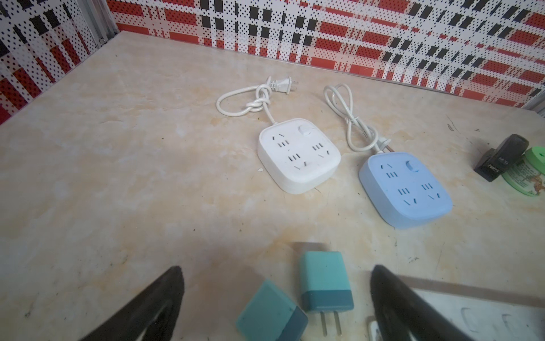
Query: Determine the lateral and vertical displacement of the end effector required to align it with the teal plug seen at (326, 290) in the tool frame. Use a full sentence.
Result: The alignment correction needed for the teal plug seen at (326, 290) in the end effector's frame is 4.5 cm to the right and 7.7 cm down.
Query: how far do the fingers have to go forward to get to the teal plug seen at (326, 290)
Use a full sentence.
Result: Along where the gripper points, the separation between its tips and the teal plug seen at (326, 290) is 4.4 cm.
